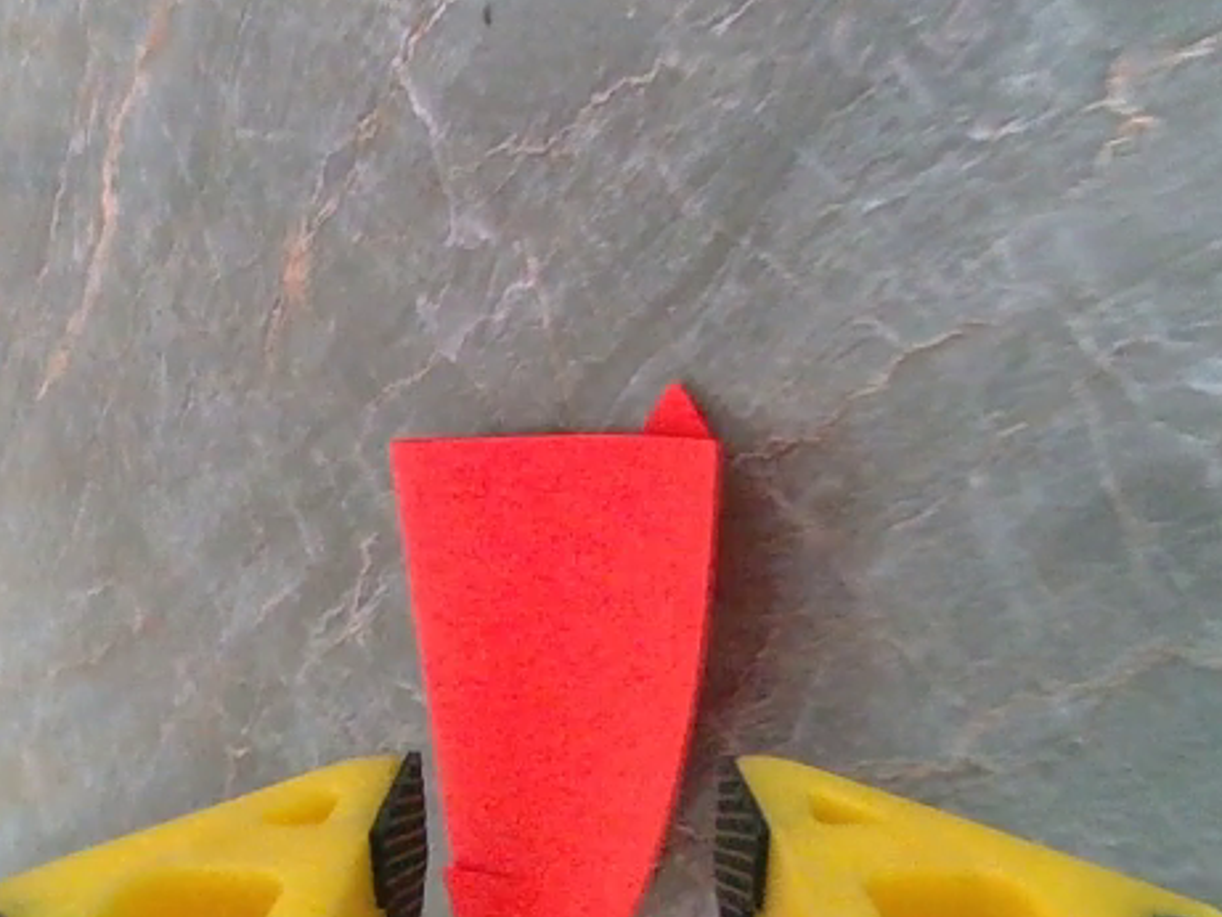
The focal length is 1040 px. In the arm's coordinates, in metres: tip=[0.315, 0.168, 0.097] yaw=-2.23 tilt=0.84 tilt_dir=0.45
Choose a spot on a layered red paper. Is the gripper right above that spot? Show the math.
Layered red paper: at (555, 547)
Spot straight below the gripper: (973, 612)
Gap right in the image ≈ -0.072 m
Gap up in the image ≈ 0.000 m
Image right, in the arm's axes = (cos(yaw), sin(yaw)) = (cos(-2.23), sin(-2.23)) = (-0.612, -0.790)
Image up, in the arm's axes = (-sin(yaw), cos(yaw)) = (0.790, -0.612)
Move = gap right × image right + gap up × image up = -0.072 × (-0.612, -0.790) + 0.000 × (0.790, -0.612) = (0.044, 0.057) m
Target = tip + move = (0.315, 0.168) + (0.044, 0.057) = (0.359, 0.225) m
Length of the move = √(0.044² + 0.057²) = 0.072 m
Lined up (within 0.02 m)? 0.072 ≥ 0.02, so no
